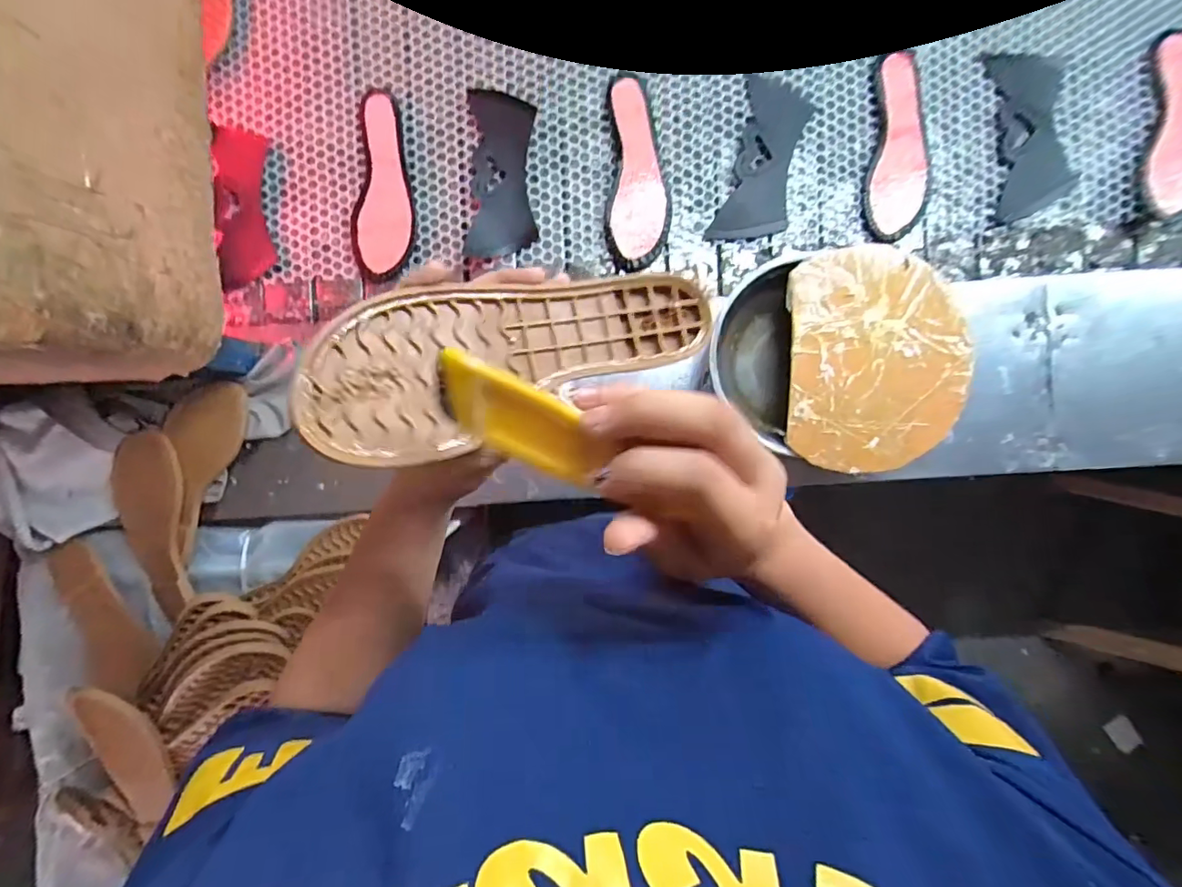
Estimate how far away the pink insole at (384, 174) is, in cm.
66.7
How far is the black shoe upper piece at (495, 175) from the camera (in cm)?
66.5
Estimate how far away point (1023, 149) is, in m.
0.662
